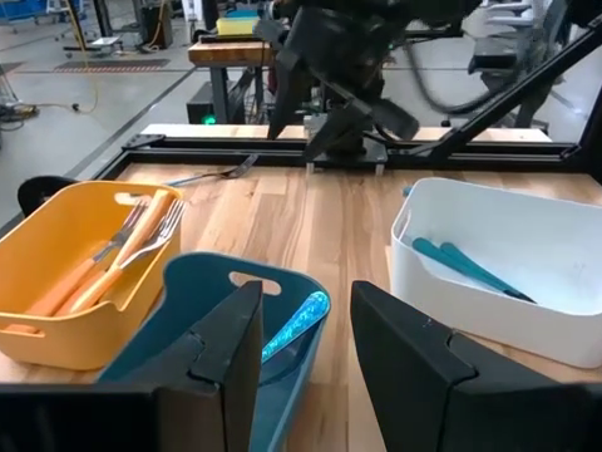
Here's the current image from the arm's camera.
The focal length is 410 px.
The estimated depth of the spot at (141, 82) from the camera is 421.9 centimeters.
The spot at (233, 168) and the spot at (492, 252) are 39.6 centimeters apart.
Of the spot at (142, 250) and the spot at (233, 168), nearest the camera position is the spot at (142, 250).
The camera is separated from the spot at (469, 290) by 33.3 centimeters.
